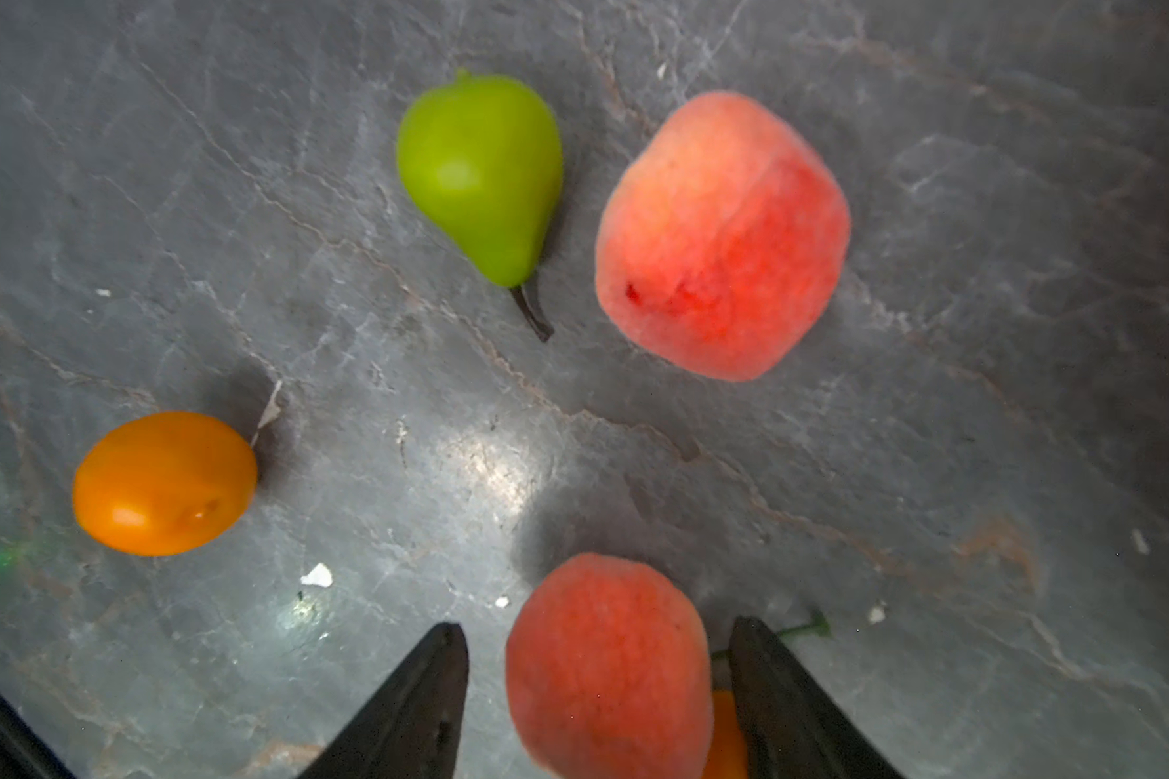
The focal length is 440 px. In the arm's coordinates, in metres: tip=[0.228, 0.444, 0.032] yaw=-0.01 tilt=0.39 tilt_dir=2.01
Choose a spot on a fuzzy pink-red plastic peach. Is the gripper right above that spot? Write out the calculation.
Fuzzy pink-red plastic peach: at (607, 674)
Spot straight below the gripper: (591, 642)
Offset right in the picture: about 0.007 m
Offset up in the picture: about 0.007 m (as if seen from straight overhead; perspective puts the point's pixel below the landing spot)
Picture right, in the arm's axes = (cos(yaw), sin(yaw)) = (cos(-0.01), sin(-0.01)) = (1.000, -0.010)
Picture up, in the arm's axes = (-sin(yaw), cos(yaw)) = (0.010, 1.000)
Move = offset right * picture right + offset up * picture up = 0.007 * (1.000, -0.010) + 0.007 * (0.010, 1.000) = (0.007, 0.007) m
New position = tip + move = (0.228, 0.444) + (0.007, 0.007) = (0.235, 0.451) m
Length of the move = sqrt(0.007^2 + 0.007^2) = 0.010 m
Lined up (within 0.02 m)? 0.010 < 0.02, so yes
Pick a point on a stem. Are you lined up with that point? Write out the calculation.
Stem: at (531, 318)
Spot straight below the gripper: (591, 642)
Offset right in the picture: about -0.016 m
Offset up in the picture: about 0.066 m
Picture right, in the arm's axes = (cos(yaw), sin(yaw)) = (cos(-0.01), sin(-0.01)) = (1.000, -0.010)
Picture up, in the arm's axes = (-sin(yaw), cos(yaw)) = (0.010, 1.000)
Move = offset right * picture right + offset up * picture up = -0.016 * (1.000, -0.010) + 0.066 * (0.010, 1.000) = (-0.015, 0.066) m
New position = tip + move = (0.228, 0.444) + (-0.015, 0.066) = (0.213, 0.510) m
Length of the move = sqrt((-0.015)^2 + 0.066^2) = 0.068 m
Lined up (within 0.02 m)? 0.068 >= 0.02, so no
